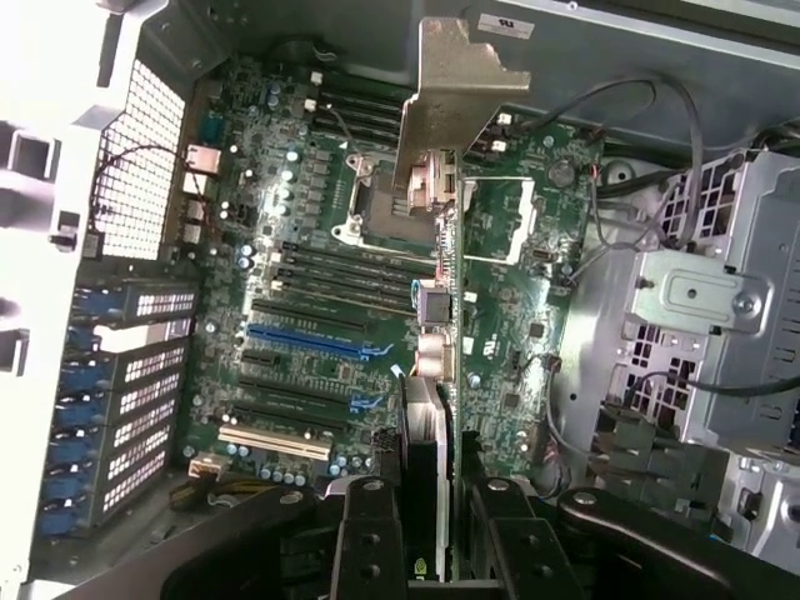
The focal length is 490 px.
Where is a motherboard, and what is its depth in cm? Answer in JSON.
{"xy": [318, 261], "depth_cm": 38.2}
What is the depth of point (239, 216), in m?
0.373
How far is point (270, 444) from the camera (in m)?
0.379
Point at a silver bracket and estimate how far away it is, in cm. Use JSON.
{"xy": [684, 293], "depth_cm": 31.1}
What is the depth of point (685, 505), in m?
0.319
